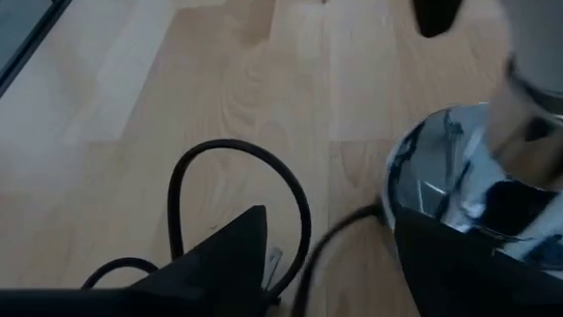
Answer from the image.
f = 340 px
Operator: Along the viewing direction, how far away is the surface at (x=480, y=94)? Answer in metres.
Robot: 0.179 meters.
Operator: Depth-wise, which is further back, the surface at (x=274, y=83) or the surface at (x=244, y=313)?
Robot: The surface at (x=274, y=83).
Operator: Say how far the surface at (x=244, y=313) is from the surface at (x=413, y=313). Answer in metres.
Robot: 0.078 meters.
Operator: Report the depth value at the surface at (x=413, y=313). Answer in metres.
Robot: 0.125 meters.
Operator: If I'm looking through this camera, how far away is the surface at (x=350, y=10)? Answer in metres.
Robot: 0.245 meters.
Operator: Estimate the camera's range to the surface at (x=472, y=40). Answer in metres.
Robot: 0.204 meters.
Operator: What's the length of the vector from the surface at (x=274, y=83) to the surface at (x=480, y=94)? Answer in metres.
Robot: 0.120 meters.
